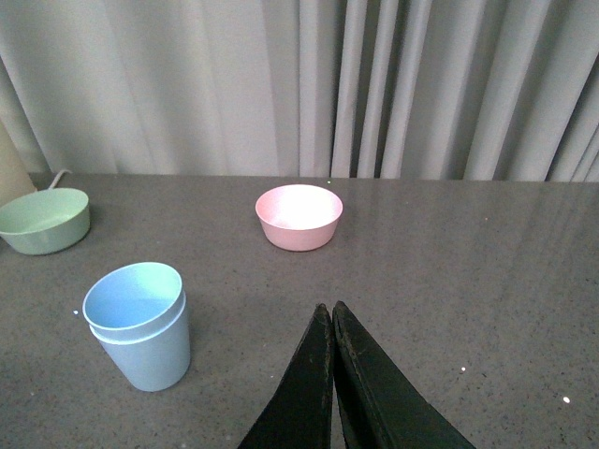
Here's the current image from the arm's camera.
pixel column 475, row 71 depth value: 0.607 m.
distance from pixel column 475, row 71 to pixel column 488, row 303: 0.396 m.
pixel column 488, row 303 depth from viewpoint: 0.426 m.
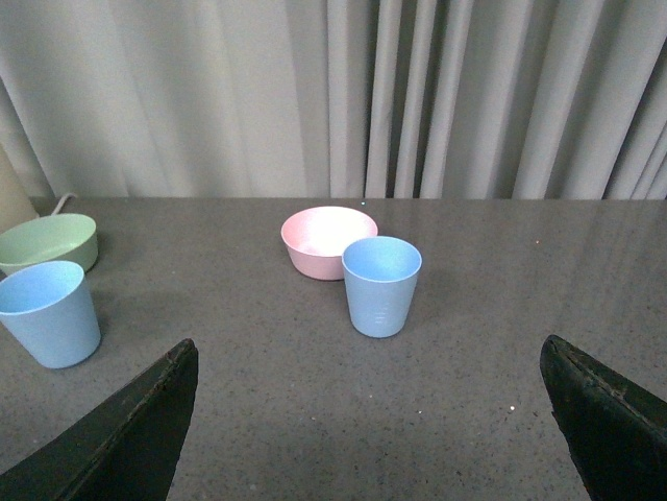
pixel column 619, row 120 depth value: 0.600 m.
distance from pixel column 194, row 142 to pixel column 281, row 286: 0.328 m.
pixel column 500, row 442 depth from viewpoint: 0.328 m.
